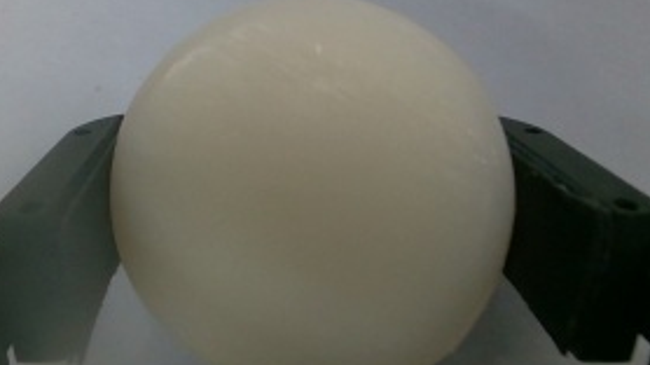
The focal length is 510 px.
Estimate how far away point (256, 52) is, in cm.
7.5
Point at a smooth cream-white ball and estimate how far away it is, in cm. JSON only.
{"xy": [314, 167], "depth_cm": 7.3}
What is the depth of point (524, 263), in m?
0.081
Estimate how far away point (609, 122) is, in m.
0.109
